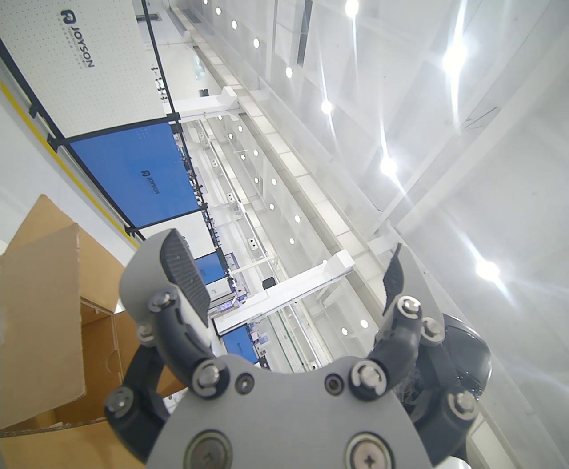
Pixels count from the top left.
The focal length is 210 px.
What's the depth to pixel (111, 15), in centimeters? I'd say 135.7 cm.
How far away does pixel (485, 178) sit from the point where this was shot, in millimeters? Looks like 3284 mm.
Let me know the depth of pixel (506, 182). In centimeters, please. Looks like 302.3 cm.
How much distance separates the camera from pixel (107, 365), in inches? About 17.2 in from the camera.
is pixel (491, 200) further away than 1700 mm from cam yes
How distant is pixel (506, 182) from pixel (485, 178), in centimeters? I'd say 31.2 cm.
